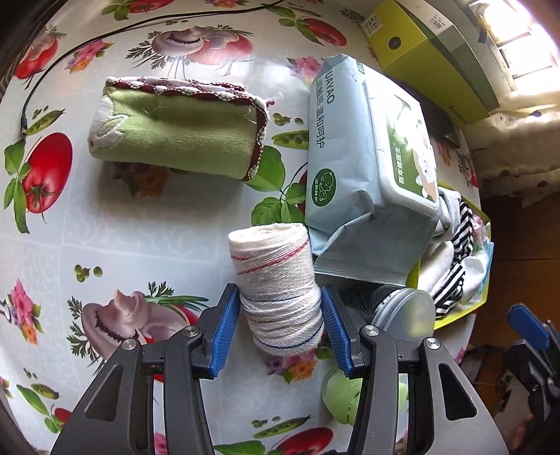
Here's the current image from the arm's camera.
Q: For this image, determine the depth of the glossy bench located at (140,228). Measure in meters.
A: Roughly 0.117 meters.
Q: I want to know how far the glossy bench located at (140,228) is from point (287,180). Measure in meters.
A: Somewhere around 0.107 meters.
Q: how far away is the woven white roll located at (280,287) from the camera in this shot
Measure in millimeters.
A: 99 millimeters, roughly.
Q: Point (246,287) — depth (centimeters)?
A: 10.5 centimeters, roughly.
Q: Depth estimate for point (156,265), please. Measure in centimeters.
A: Around 11.9 centimeters.
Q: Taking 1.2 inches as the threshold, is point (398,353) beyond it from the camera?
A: Yep
